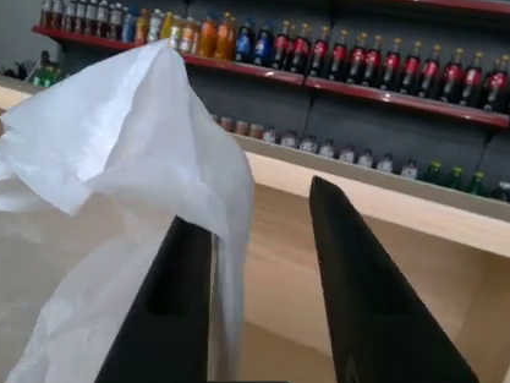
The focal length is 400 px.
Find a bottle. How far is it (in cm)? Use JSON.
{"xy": [471, 88], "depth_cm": 153.3}
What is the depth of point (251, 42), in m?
1.78
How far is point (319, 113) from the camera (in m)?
1.84
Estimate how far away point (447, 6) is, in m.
1.47
